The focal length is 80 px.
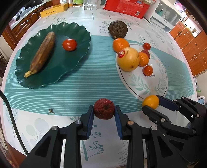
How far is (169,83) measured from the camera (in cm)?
21.2

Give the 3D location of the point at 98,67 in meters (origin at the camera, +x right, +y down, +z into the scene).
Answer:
(-0.010, -0.046, 0.179)

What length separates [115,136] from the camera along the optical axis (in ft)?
0.462

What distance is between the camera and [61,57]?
166 millimetres

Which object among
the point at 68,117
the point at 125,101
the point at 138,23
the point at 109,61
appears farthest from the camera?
the point at 138,23

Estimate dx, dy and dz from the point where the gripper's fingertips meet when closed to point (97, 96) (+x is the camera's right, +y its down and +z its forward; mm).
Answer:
(-11, -17, 29)

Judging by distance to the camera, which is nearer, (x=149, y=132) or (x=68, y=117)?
(x=149, y=132)

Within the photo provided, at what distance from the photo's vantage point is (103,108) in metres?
0.105

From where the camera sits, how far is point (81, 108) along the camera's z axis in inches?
5.80

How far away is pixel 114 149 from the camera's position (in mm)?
131

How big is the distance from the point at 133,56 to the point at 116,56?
6.4cm

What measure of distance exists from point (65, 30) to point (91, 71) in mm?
185

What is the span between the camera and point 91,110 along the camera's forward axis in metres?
0.105

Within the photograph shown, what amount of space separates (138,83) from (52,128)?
0.193 meters

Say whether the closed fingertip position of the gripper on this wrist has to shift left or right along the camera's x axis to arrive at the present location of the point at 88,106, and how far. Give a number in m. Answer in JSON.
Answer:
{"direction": "left", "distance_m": 0.029}

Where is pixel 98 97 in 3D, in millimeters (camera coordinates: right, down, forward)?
(-10, 19, 160)

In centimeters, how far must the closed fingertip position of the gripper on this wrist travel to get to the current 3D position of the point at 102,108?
2.6

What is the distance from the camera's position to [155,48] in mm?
256

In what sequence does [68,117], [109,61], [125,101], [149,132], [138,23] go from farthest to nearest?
[138,23], [109,61], [125,101], [68,117], [149,132]

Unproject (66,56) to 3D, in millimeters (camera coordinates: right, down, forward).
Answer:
(-87, -77, 169)

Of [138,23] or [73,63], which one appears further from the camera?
[138,23]

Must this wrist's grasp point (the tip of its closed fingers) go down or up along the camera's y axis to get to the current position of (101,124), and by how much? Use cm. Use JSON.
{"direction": "down", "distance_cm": 3.8}

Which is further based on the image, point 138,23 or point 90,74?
point 138,23

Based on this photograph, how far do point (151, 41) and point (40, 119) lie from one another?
482 millimetres

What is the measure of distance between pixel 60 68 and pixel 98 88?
9.6cm

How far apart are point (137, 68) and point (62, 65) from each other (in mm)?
188

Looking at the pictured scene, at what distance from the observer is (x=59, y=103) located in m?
0.143
